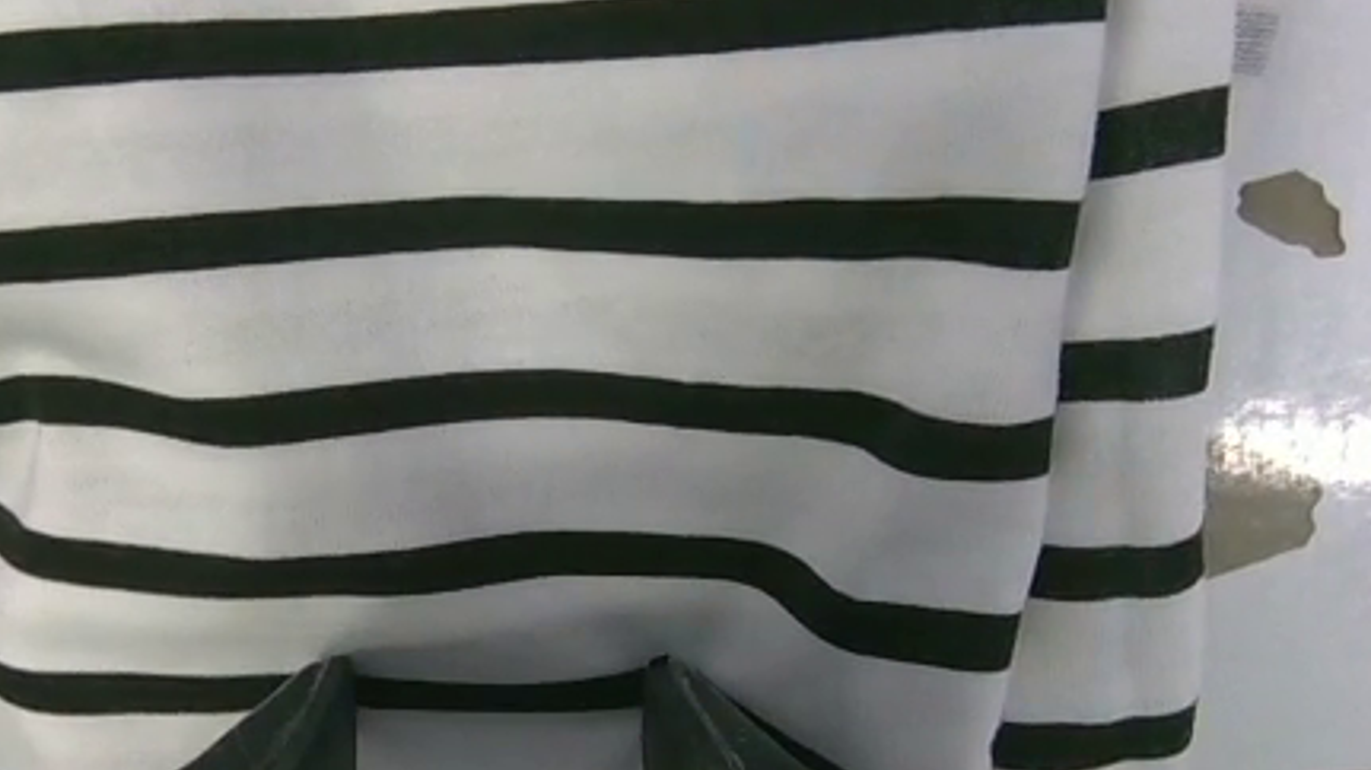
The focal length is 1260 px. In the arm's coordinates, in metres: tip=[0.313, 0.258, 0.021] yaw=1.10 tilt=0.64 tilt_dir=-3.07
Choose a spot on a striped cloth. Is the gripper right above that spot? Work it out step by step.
Striped cloth: at (494, 230)
Where the gripper would land: (497, 695)
Error right in the picture ≈ 0.002 m
Error up in the picture ≈ 0.055 m
Picture right, in the arm's axes = (cos(yaw), sin(yaw)) = (cos(1.10), sin(1.10)) = (0.454, 0.891)
Picture up, in the arm's axes = (-sin(yaw), cos(yaw)) = (-0.891, 0.454)
Move = error right × picture right + error up × picture up = 0.002 × (0.454, 0.891) + 0.055 × (-0.891, 0.454) = (-0.048, 0.027) m
New position = tip + move = (0.313, 0.258) + (-0.048, 0.027) = (0.265, 0.285) m
Distance to move = √((-0.048)² + 0.027²) = 0.055 m
Lined up (within 0.02 m)? 0.055 ≥ 0.02, so no
